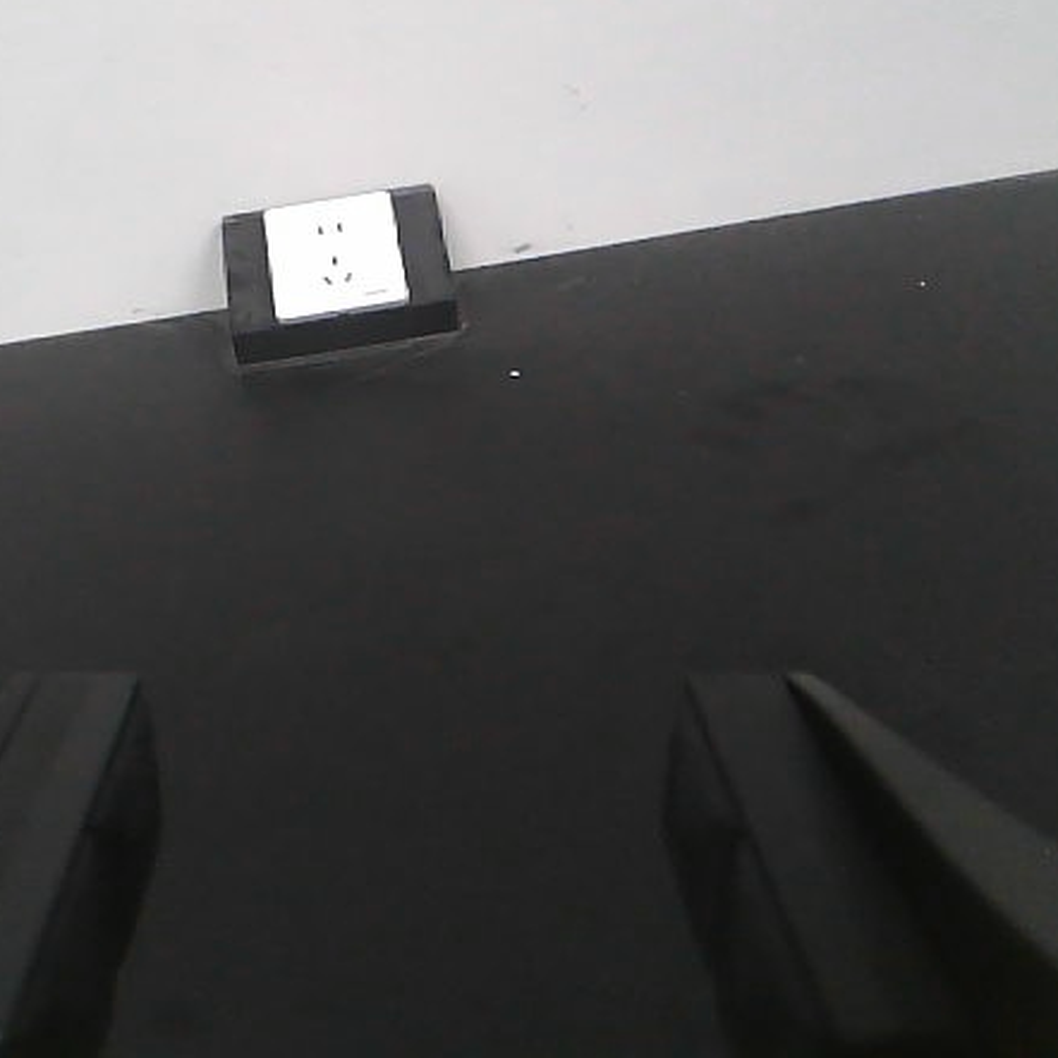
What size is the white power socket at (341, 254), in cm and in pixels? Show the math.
Actual span ≈ 8.2 cm
Opposite edges: (272, 266), (397, 246)
Span in pixels = √((397 - 272)² + (266 - 246)²) = 127 px
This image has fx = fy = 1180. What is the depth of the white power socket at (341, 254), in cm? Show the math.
Depth = focal length · actual span / span in pixels = 1180 · 8.2 / 127 = 76.2 cm
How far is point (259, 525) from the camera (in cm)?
61.8
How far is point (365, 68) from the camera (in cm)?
75.2
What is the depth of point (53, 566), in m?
0.611
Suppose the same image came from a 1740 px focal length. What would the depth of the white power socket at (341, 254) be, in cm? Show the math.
Depth = focal length · actual span / span in pixels = 1740 · 8.2 / 127 = 112.3 cm
